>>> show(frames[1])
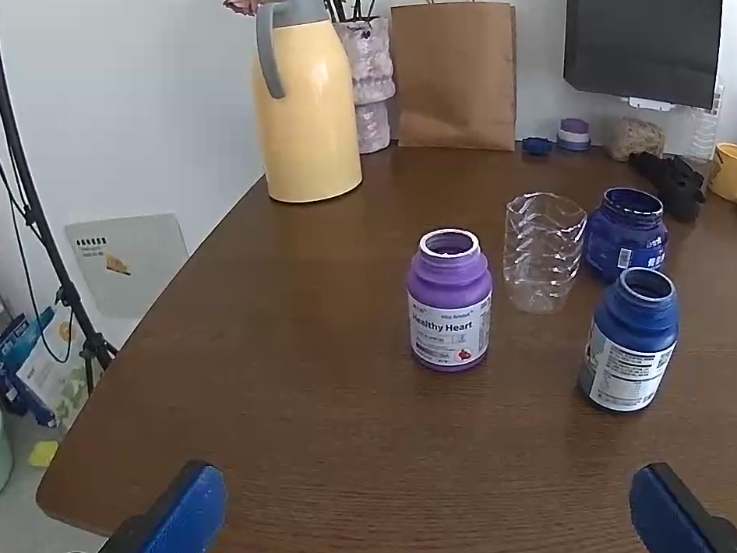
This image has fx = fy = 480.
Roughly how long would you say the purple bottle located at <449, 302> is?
Approximately 11 cm.
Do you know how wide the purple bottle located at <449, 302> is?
6 cm
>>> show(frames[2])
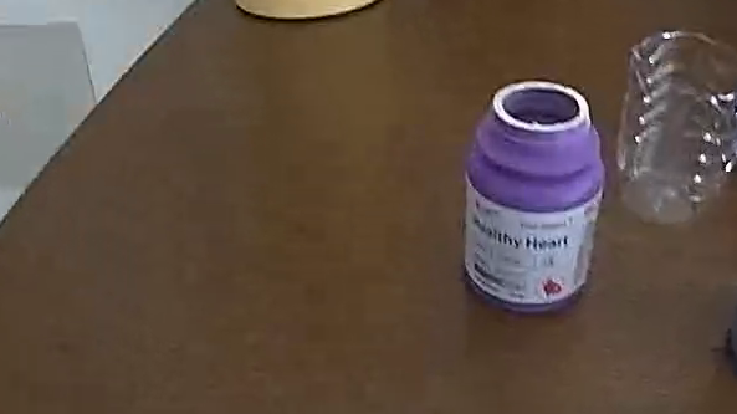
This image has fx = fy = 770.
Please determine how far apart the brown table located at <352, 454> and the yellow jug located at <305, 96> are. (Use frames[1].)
Around 46 cm.
